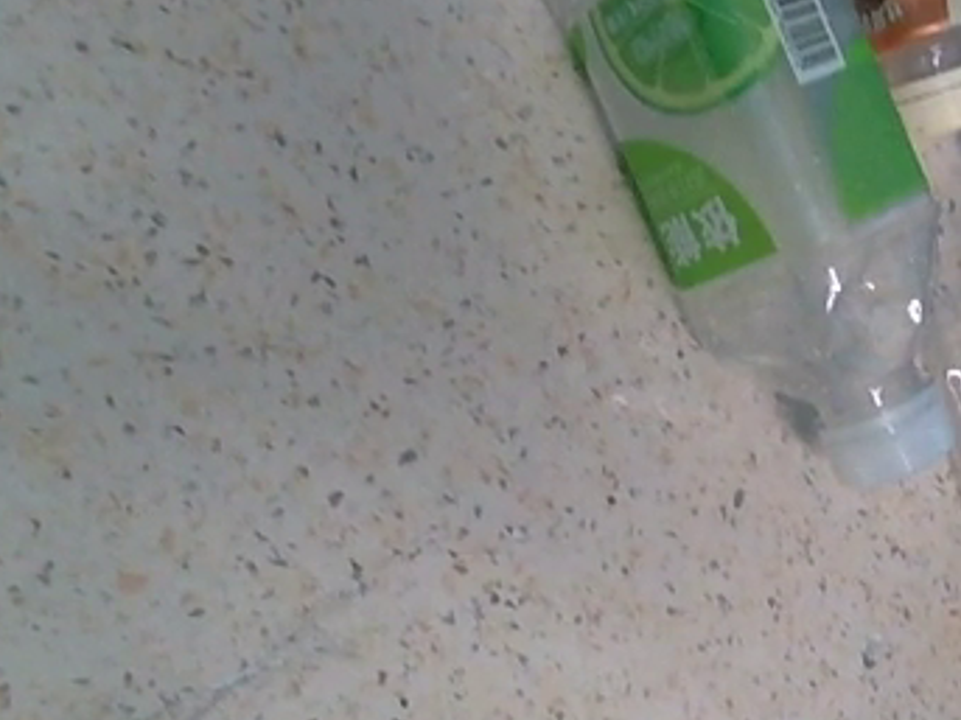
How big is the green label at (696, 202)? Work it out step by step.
Physical size ≈ 3.3 cm
Edge pixels: (671, 147), (727, 272)
Apparent size = sqrt((727 - 671)^2 + (272 - 147)^2) = 137 px
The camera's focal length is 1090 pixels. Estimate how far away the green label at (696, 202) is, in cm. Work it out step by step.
Depth = focal length * physical size / apparent size = 1090 * 3.3 / 137 = 26.3 cm
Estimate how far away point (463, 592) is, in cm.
24.1
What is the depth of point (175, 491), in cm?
20.9
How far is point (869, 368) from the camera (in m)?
0.270
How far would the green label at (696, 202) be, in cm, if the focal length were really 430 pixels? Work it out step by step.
Depth = focal length * physical size / apparent size = 430 * 3.3 / 137 = 10.4 cm
